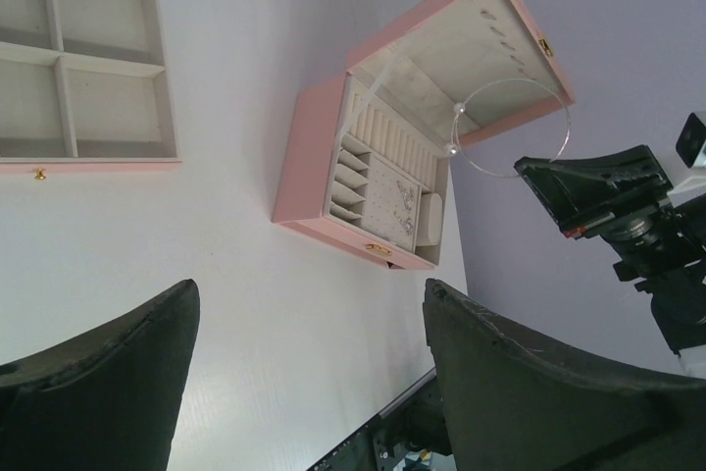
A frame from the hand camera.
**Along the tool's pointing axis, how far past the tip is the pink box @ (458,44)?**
0.359 metres

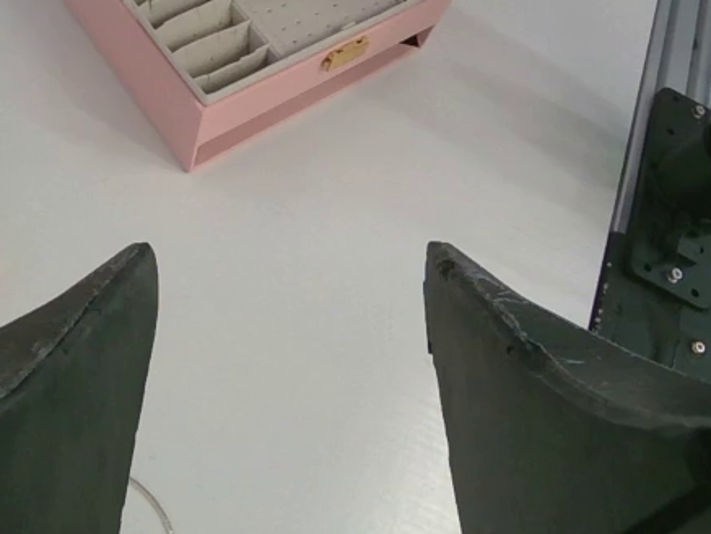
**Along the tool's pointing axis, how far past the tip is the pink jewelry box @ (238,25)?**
0.272 metres

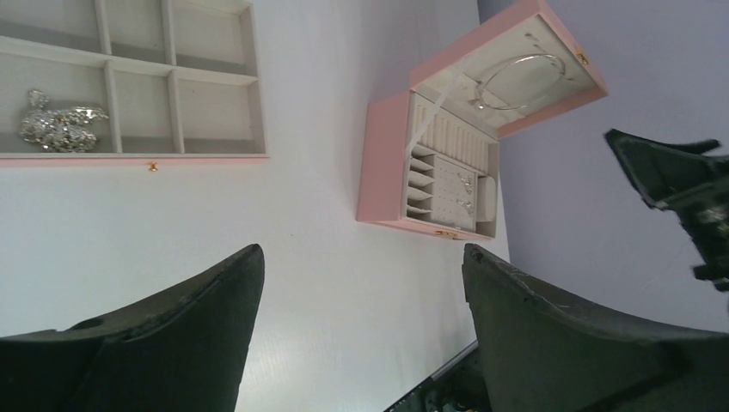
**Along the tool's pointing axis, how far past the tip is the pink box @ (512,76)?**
0.365 metres

